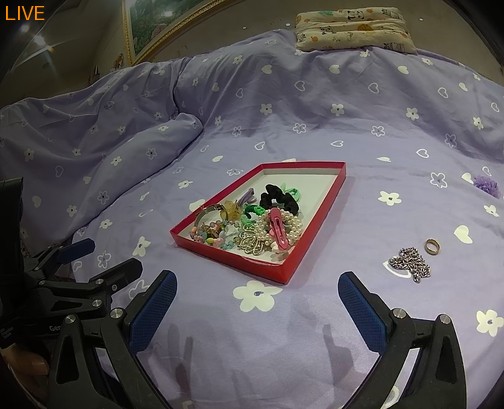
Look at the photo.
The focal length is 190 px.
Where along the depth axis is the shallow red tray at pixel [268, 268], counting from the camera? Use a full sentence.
In this image, the depth of the shallow red tray at pixel [268, 268] is roughly 0.180 metres.
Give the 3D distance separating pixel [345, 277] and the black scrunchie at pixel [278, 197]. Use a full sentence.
The distance from pixel [345, 277] to the black scrunchie at pixel [278, 197] is 0.209 metres.
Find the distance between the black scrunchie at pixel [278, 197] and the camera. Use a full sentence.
The estimated depth of the black scrunchie at pixel [278, 197] from the camera is 0.298 metres.
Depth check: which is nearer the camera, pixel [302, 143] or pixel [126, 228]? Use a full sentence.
Comparing pixel [302, 143] and pixel [126, 228], the smaller distance from the camera belongs to pixel [126, 228].
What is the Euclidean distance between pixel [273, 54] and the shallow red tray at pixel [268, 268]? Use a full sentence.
The direct distance between pixel [273, 54] and the shallow red tray at pixel [268, 268] works out to 0.691 metres.
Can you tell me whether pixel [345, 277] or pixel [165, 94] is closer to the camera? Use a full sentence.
Of pixel [345, 277] and pixel [165, 94], the one in front from the camera's view is pixel [345, 277].
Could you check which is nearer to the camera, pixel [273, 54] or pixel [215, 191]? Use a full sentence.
Between pixel [273, 54] and pixel [215, 191], the one that comes first in depth is pixel [215, 191].
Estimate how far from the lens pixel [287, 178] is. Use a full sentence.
Pixel [287, 178] has a depth from the camera of 0.418 metres.
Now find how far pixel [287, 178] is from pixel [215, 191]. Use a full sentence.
The distance of pixel [215, 191] from pixel [287, 178] is about 0.164 metres.
